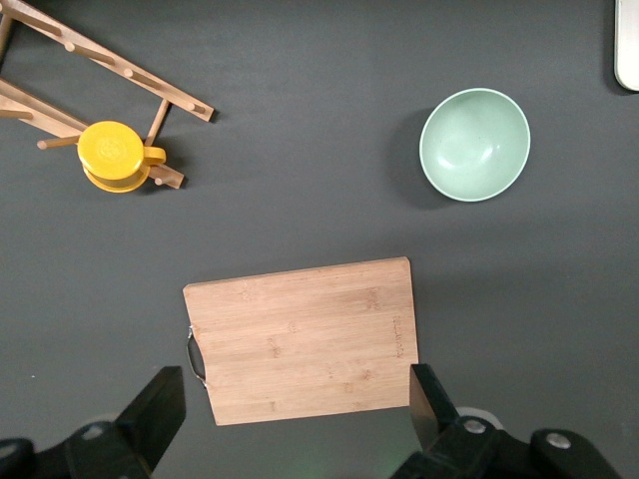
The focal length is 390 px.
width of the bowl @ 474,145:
13.6 centimetres
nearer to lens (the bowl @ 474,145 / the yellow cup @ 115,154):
The yellow cup
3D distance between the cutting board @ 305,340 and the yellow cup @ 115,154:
35.5 centimetres
